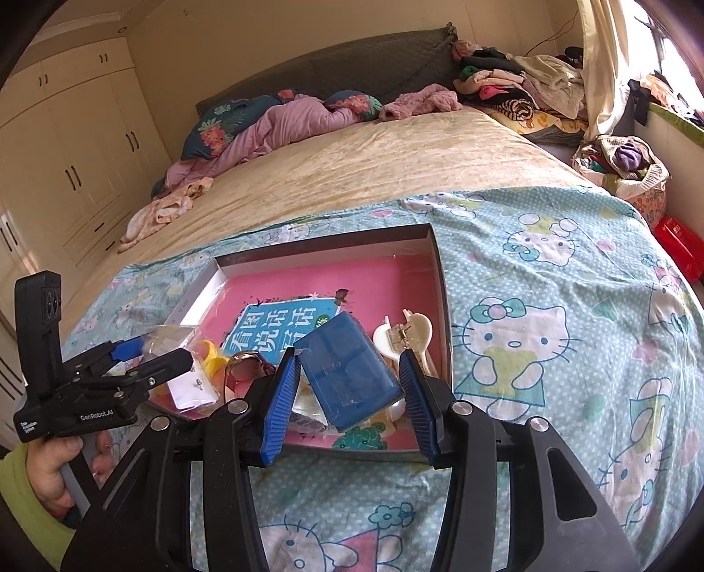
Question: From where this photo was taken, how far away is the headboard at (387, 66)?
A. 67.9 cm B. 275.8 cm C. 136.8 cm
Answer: C

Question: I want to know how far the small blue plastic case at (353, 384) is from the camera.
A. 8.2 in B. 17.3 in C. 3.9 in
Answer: C

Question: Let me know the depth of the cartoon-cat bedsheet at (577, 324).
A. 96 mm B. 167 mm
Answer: B

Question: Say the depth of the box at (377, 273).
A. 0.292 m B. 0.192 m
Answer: A

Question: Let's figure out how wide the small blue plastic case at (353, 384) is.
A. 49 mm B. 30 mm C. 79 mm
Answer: B

